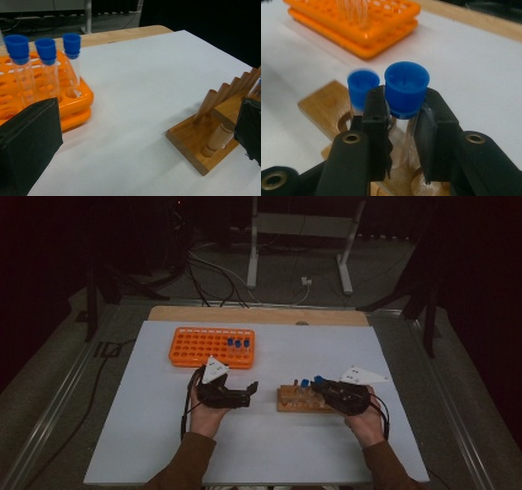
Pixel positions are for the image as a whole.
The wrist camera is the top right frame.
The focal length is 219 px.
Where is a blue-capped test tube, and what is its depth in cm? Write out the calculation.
Position in the image: (363, 86)
Endpoints: (350, 102), (369, 70)
Apparent size = sqrt((369 - 350)^2 + (102 - 70)^2) = 37 px
Actual size: about 1.7 cm
Depth = focal length * actual size / apparent size = 219 * 1.7 / 37 = 10.1 cm
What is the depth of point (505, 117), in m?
0.241
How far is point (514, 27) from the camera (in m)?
0.406
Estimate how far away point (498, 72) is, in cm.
29.1
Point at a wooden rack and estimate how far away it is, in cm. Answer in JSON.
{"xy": [321, 105], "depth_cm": 15.3}
